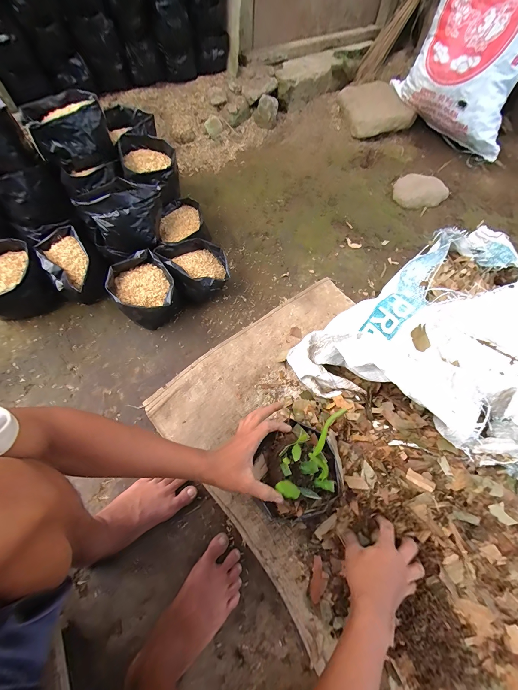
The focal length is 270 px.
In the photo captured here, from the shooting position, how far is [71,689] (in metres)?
0.39

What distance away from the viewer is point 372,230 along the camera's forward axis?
89.6cm

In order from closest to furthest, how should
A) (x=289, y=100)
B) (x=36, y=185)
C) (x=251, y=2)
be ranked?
(x=36, y=185) → (x=251, y=2) → (x=289, y=100)

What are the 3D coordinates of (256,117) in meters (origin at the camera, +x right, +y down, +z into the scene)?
(-0.009, -0.863, 1.013)

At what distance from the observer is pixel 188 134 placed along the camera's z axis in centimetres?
93.3

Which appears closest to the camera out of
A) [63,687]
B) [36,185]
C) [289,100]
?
[63,687]

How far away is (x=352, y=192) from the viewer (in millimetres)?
961

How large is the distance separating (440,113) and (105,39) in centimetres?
111.9

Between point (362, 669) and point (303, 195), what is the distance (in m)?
1.09

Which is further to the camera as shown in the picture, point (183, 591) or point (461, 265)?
point (461, 265)

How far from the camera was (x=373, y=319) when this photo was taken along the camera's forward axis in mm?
633

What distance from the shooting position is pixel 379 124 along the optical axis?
1.04m

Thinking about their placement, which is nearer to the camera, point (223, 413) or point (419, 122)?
point (223, 413)

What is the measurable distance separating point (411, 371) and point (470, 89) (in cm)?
113.3

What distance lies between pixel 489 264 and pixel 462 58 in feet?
2.91

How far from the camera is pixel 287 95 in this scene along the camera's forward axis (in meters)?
1.03

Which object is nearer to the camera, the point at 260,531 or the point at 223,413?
the point at 260,531

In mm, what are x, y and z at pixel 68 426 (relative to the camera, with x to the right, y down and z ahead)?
(-231, 98, 323)

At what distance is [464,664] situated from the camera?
15.87 inches

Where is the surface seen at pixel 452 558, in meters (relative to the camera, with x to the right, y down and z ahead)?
(0.314, 0.348, 0.435)

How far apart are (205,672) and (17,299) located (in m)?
0.81

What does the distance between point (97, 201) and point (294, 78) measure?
94.4cm

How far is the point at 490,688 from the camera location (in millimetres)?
382
